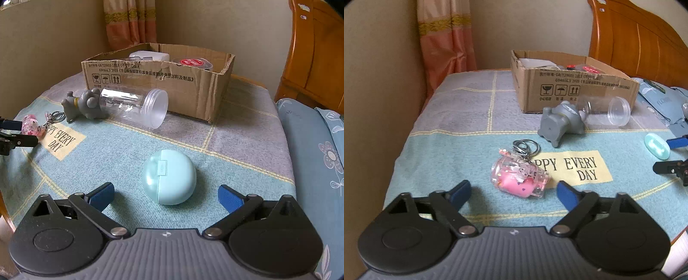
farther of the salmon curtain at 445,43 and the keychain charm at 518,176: the salmon curtain
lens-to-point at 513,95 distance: 12.4 inches
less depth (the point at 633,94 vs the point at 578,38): the point at 633,94
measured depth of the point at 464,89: 13.0 inches
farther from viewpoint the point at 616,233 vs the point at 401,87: the point at 401,87
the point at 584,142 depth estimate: 8.4 inches
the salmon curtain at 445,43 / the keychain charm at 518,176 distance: 24.7 inches
